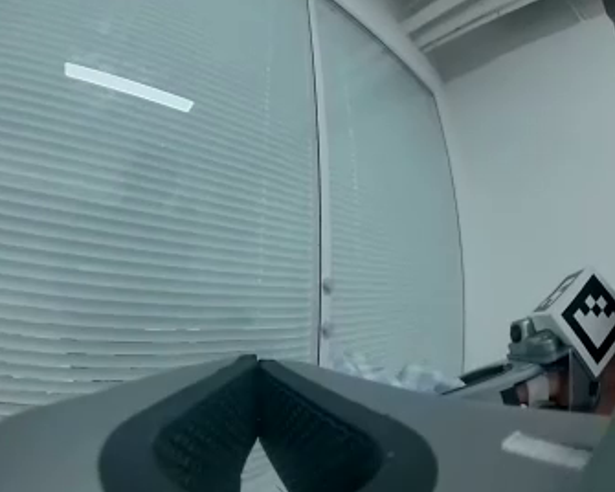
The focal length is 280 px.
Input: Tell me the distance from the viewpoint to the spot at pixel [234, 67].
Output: 60.1 cm
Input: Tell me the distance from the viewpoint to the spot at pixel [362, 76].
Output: 102.7 cm
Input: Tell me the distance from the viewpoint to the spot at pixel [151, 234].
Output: 43.6 cm
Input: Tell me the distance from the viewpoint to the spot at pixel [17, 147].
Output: 27.7 cm
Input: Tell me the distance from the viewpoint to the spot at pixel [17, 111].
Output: 27.3 cm
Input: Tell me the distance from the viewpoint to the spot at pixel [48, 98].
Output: 31.0 cm
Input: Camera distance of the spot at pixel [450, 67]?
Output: 183.3 cm
